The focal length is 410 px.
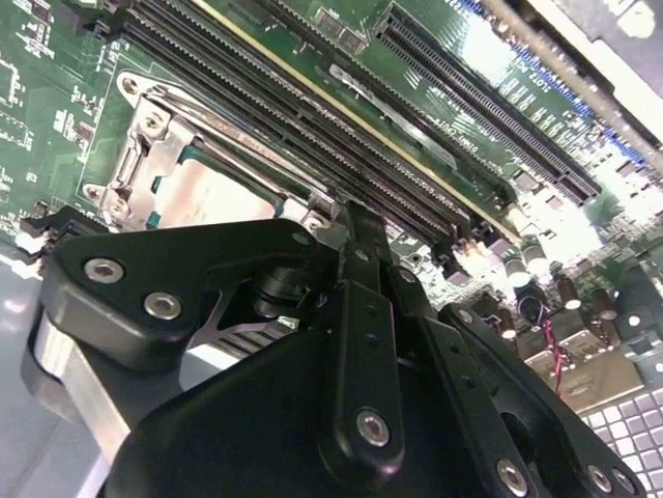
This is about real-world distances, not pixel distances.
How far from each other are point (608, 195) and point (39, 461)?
24.2 cm

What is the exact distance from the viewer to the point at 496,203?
132 millimetres

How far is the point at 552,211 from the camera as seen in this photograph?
153 mm

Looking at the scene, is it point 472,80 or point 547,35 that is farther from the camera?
point 472,80

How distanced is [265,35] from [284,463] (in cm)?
9.7

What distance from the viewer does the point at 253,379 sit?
72 millimetres

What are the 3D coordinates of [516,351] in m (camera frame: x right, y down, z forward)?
(0.087, 0.049, 0.190)

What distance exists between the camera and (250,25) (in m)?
0.103

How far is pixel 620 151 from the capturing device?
13.6 centimetres

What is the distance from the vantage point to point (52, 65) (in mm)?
143

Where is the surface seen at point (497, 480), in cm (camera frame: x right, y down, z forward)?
(2.6, 3.6, 6.3)

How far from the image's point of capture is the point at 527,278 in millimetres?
164

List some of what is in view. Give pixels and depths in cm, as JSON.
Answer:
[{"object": "socket", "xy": [135, 166], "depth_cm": 15.8}]

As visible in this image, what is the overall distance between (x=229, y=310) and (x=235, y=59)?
0.263 feet

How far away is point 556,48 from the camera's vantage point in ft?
0.189

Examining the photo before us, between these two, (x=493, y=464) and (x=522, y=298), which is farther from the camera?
(x=522, y=298)

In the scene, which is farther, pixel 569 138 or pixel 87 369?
pixel 569 138

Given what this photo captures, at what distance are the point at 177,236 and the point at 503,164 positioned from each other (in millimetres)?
112
